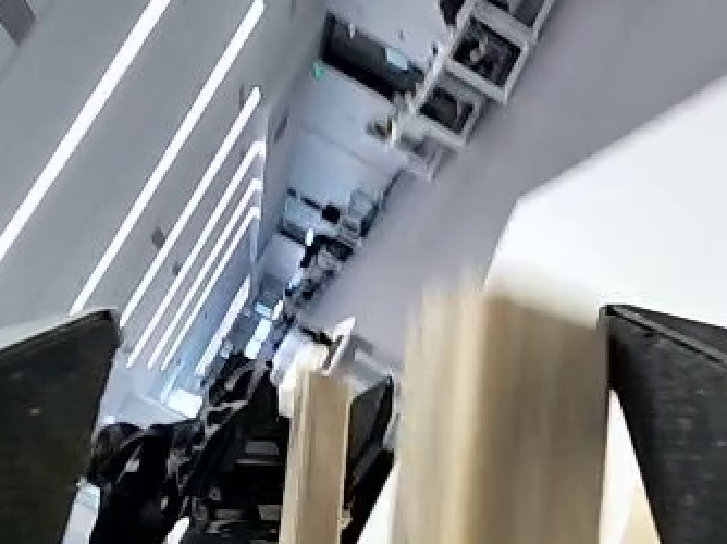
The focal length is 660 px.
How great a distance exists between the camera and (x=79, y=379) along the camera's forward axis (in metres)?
0.087

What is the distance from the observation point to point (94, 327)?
0.301ft

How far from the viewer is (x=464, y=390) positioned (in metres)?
0.089

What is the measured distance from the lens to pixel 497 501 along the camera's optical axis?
0.087m

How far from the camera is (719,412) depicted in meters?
0.070

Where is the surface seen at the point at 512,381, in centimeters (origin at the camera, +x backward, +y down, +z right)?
(-9.0, 1.5, 2.0)

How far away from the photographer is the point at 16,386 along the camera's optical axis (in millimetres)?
72

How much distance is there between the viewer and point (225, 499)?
0.332m

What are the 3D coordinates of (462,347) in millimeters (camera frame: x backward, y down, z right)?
(-90, 10, 14)

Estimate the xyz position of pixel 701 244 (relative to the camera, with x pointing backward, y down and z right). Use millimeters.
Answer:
(-443, -17, 221)

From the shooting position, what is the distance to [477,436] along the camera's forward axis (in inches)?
3.47

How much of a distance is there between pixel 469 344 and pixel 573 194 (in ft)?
2.170

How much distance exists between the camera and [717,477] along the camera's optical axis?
0.232 ft
